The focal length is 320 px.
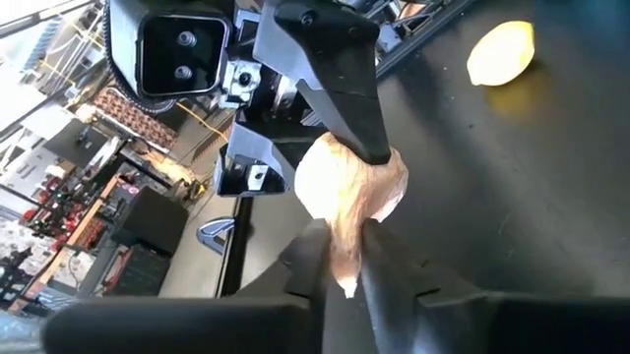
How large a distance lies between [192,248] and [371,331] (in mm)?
3067

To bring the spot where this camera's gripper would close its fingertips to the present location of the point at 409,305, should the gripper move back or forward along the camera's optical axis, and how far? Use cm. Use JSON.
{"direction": "back", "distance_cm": 4.6}

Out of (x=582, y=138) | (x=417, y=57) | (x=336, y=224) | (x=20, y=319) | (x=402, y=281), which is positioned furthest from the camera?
(x=20, y=319)

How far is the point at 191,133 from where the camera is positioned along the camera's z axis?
17.840ft

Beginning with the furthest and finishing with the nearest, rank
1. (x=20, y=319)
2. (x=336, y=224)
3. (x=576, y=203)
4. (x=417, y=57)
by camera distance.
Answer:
(x=20, y=319), (x=417, y=57), (x=576, y=203), (x=336, y=224)

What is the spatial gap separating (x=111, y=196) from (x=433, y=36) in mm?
3936

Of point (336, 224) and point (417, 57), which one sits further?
point (417, 57)

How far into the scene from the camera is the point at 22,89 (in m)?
4.16

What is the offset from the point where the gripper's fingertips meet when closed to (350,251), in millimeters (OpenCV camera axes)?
(2, 6, 1)

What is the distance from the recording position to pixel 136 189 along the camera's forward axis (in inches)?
148.54

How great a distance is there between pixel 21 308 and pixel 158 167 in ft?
7.18

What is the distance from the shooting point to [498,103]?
12.29 inches

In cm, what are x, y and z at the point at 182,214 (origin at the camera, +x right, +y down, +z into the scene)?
(-151.3, 39.7, 357.9)

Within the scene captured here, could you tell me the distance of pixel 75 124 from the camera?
3705 millimetres

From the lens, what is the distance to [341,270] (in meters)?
0.11

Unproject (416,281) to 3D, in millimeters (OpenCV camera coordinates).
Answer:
(20, 21, 64)

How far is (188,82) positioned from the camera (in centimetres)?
17.1

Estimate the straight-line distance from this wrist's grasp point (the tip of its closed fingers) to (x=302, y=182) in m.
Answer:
0.03

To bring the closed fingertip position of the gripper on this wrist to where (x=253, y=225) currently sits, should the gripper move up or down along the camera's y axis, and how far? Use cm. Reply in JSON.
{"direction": "down", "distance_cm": 5.6}

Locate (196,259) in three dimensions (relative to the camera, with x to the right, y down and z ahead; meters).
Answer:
(-1.067, 0.703, 2.810)

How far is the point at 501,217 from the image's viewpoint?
9.62 inches

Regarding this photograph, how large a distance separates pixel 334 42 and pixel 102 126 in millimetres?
5126

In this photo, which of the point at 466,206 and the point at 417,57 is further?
the point at 417,57

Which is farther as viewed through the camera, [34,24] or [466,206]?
[34,24]

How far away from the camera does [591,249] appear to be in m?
0.19

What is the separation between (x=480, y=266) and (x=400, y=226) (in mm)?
87

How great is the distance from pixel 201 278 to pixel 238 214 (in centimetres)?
223.4
